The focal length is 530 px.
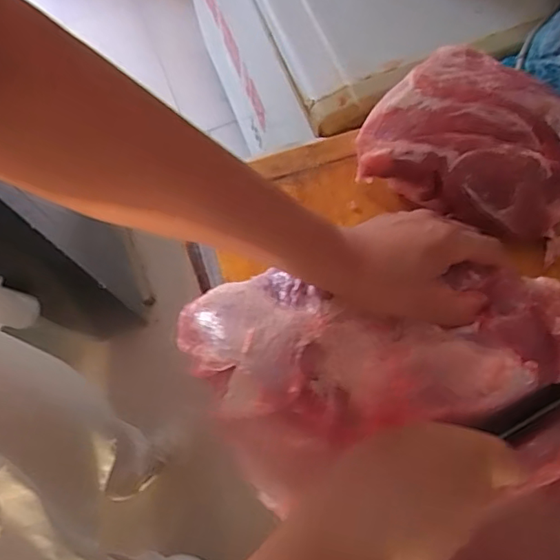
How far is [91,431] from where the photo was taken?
2.470 feet

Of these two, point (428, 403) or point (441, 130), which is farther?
point (441, 130)

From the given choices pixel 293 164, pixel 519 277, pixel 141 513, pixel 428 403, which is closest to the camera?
pixel 428 403

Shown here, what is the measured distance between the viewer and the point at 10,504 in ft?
1.783

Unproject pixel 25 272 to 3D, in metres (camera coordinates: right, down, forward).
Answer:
(-0.506, -0.015, 1.068)

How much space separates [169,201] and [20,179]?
82 millimetres

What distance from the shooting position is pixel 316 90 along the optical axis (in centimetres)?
60.2

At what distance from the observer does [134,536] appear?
1.315m

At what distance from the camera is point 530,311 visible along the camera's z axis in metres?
0.418

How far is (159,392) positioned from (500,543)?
1182mm

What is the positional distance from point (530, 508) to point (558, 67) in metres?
0.422

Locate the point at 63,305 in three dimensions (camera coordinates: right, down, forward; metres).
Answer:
(-0.489, 0.058, 1.210)

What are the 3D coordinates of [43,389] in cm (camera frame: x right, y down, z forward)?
(-29.8, 13.8, 67.7)

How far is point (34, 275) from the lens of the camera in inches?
43.46

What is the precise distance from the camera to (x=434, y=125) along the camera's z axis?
46.8cm

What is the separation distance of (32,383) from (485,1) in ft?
2.489

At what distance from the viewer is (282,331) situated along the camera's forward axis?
0.396 m

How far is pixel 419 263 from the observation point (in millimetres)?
379

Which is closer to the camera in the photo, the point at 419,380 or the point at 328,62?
the point at 419,380

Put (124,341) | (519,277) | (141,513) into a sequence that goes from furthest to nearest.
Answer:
1. (124,341)
2. (141,513)
3. (519,277)

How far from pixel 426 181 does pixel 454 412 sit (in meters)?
0.219

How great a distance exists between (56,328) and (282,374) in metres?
0.932

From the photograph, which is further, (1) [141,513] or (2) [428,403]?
(1) [141,513]
